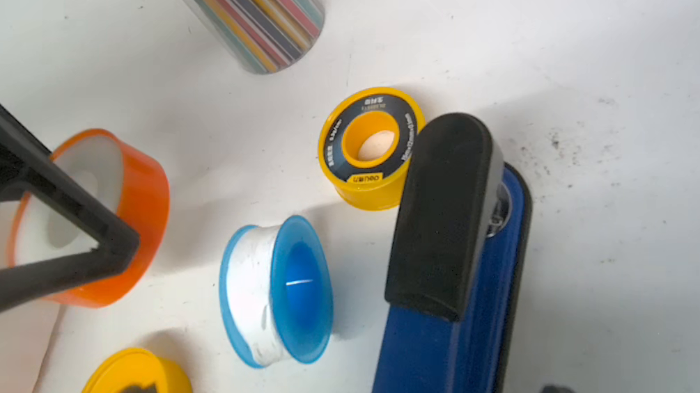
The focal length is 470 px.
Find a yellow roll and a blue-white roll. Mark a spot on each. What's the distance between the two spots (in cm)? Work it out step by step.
Yellow roll: pixel (380, 111), depth ≈ 22.8 cm
Blue-white roll: pixel (273, 265), depth ≈ 17.3 cm
Difference across the image ≈ 7.2 cm
Depth difference = 22.8 − 17.3 = 5.5 cm
Straight-line distance = √(difference across the image² + depth difference²) = √(7.2² + 5.5²) = 9.1 cm
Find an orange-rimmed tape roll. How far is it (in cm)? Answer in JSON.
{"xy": [115, 172], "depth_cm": 20.0}
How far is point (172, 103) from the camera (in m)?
0.328
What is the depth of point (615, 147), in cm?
19.3
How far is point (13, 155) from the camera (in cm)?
13.3
